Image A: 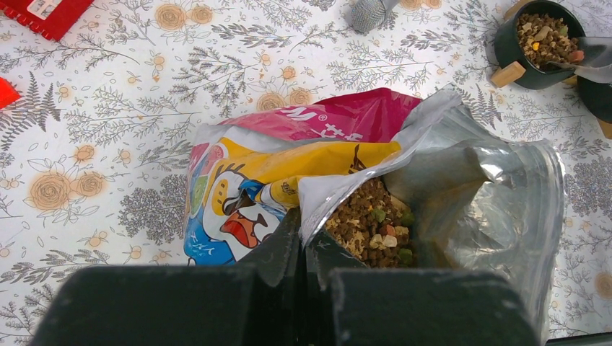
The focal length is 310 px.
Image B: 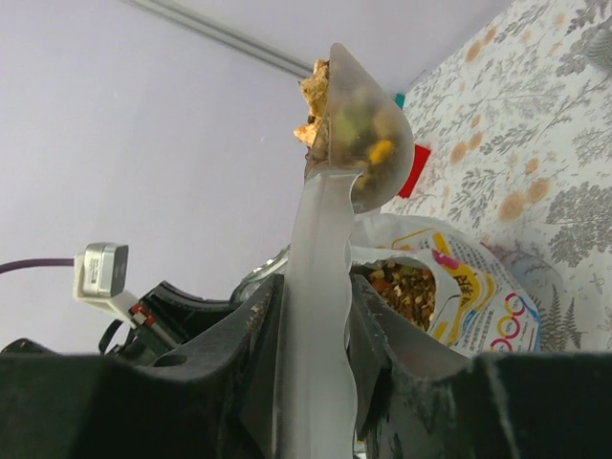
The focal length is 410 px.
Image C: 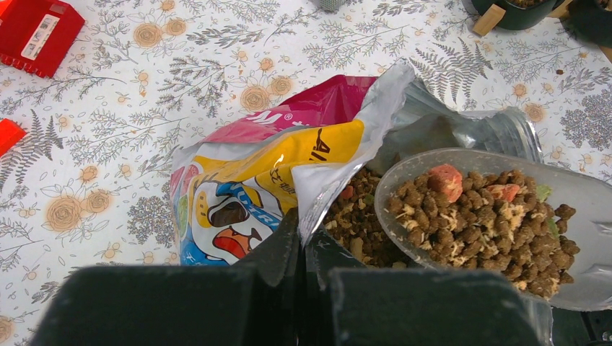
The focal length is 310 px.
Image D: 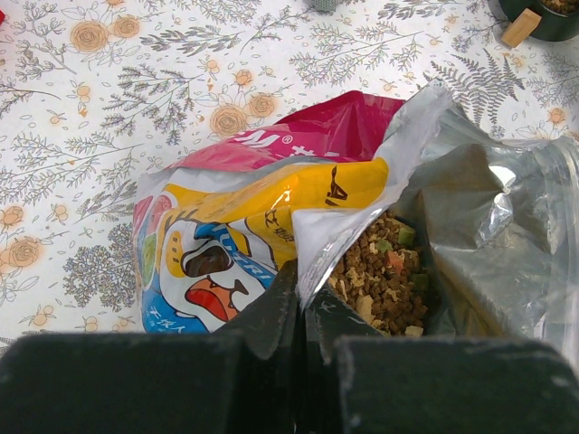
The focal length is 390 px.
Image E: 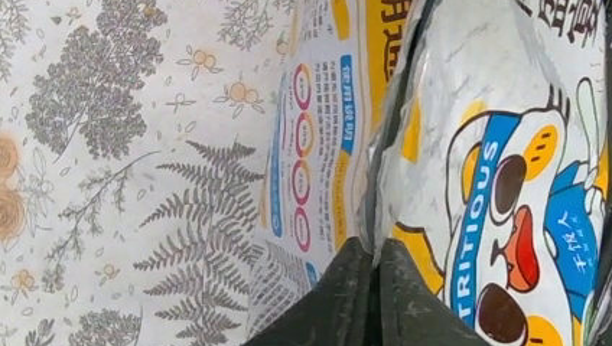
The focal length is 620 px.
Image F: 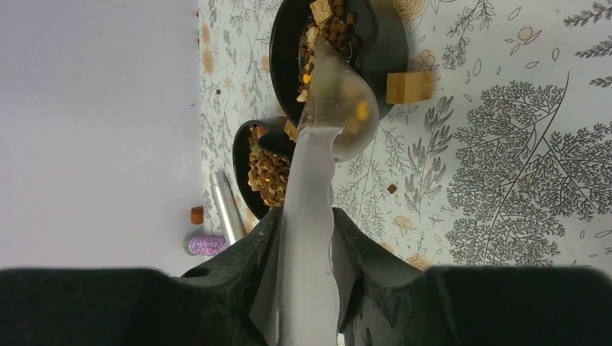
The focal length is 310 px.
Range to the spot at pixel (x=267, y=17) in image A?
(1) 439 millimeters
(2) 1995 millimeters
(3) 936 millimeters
1

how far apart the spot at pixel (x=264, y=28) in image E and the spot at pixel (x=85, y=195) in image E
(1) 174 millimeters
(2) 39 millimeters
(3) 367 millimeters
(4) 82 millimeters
1

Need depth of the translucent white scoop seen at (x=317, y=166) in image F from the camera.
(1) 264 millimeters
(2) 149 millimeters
2

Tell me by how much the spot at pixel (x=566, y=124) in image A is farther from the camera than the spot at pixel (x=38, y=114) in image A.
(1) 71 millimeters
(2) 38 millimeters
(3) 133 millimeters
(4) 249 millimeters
3

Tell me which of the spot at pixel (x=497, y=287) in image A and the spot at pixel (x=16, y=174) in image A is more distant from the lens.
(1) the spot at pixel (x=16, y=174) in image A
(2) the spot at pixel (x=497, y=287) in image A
1

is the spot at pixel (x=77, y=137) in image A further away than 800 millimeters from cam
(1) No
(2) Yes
1

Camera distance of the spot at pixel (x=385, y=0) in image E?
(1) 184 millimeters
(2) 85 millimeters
1

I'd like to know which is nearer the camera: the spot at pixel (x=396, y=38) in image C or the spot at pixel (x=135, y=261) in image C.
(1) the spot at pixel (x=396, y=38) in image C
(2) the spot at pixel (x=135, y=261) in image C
2

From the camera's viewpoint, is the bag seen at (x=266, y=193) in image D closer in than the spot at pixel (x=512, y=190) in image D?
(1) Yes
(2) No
1

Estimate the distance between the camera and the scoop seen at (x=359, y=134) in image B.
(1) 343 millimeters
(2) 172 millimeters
2

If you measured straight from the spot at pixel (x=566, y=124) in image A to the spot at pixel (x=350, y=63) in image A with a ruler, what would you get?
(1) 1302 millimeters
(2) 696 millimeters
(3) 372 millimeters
3

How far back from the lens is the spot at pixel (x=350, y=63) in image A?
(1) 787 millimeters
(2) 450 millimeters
2

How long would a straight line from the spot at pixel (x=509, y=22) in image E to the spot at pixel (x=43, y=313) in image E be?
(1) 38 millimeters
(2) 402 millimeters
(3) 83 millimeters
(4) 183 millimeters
2

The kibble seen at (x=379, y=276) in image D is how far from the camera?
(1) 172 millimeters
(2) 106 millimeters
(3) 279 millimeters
3

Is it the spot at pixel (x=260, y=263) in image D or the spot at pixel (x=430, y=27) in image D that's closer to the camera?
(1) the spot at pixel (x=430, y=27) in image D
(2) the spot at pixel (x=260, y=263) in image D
2

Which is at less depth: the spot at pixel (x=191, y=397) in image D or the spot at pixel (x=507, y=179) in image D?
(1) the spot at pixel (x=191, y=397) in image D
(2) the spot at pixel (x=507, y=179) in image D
1

